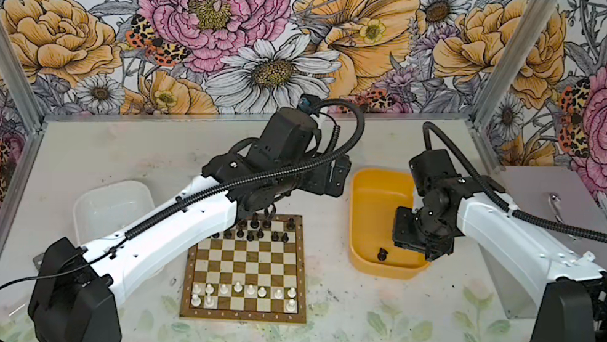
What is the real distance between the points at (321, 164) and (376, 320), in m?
0.483
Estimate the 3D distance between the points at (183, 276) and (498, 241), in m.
0.585
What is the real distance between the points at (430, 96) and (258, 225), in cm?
61.2
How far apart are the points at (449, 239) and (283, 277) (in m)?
0.317
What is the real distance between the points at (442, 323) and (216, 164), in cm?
59.4
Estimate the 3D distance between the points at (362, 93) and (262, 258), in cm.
55.2
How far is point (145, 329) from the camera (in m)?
0.882
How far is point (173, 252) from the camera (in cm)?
52.8
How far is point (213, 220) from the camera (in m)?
0.543
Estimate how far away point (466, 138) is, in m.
1.226
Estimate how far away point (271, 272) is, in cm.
94.1
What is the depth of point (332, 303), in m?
0.916
